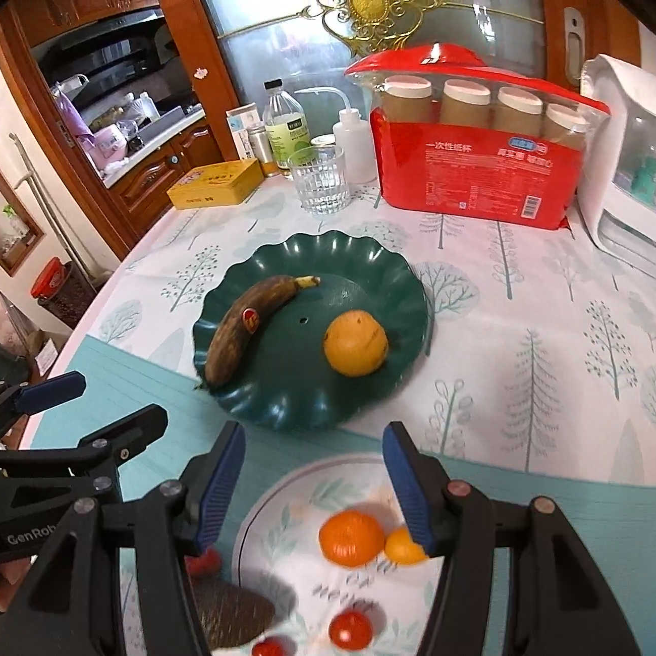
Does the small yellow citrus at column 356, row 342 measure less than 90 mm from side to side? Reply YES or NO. YES
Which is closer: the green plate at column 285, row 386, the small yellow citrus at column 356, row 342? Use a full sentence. Of the small yellow citrus at column 356, row 342 and the green plate at column 285, row 386, the one nearer the lens is the small yellow citrus.
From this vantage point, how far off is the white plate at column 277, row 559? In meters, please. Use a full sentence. Measured from the camera, the white plate at column 277, row 559 is 0.208 m away.
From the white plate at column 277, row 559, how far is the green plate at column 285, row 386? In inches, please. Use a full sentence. Taking depth into account, the white plate at column 277, row 559 and the green plate at column 285, row 386 are 6.2 in apart.
